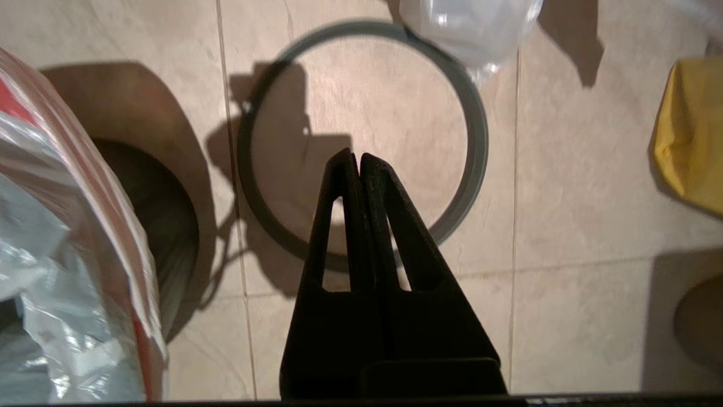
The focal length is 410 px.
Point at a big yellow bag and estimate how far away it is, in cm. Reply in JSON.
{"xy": [692, 137], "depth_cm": 42.2}
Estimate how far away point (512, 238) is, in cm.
45.0
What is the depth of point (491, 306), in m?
0.462
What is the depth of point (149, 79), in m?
0.386
